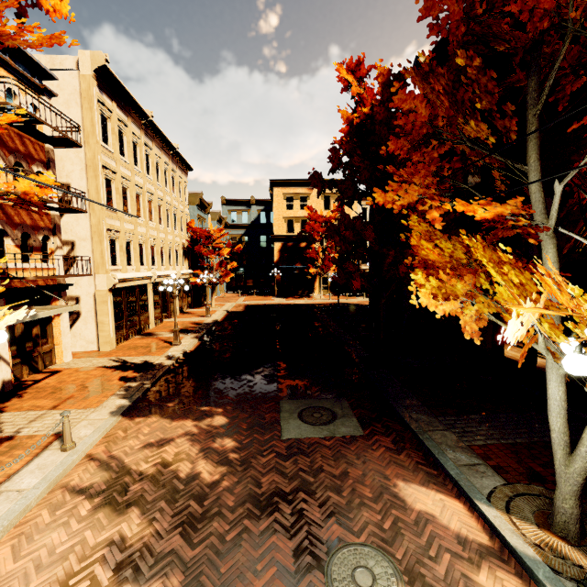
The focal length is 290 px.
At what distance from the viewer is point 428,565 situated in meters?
4.11

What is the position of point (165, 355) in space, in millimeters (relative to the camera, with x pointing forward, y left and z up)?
(13516, 5892, -2851)

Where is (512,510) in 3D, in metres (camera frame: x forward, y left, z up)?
(4.82, -3.60, -3.57)

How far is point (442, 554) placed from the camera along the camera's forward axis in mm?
4266

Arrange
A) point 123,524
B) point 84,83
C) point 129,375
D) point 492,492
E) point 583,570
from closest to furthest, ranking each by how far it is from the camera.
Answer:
1. point 583,570
2. point 123,524
3. point 492,492
4. point 129,375
5. point 84,83

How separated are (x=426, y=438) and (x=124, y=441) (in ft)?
23.7

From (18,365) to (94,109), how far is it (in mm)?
11454

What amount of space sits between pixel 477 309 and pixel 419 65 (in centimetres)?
1589

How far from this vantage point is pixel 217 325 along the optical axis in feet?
68.9

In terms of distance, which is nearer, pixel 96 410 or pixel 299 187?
pixel 96 410

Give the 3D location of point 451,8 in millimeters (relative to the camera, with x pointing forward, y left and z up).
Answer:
(4336, -2337, 4207)

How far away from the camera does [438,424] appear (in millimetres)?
7457

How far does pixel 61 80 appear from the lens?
43.6 feet

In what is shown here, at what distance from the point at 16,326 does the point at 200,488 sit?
10080 mm

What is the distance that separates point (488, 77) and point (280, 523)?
7.05m

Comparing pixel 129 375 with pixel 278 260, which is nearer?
pixel 129 375

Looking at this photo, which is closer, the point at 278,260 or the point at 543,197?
the point at 543,197

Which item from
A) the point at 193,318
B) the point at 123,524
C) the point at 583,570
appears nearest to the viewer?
the point at 583,570

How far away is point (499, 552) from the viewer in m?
4.28

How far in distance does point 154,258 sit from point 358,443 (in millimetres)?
18513

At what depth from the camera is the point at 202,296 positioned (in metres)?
31.6

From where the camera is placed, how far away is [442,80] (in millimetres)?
4402

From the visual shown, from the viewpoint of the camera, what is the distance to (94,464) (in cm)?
630
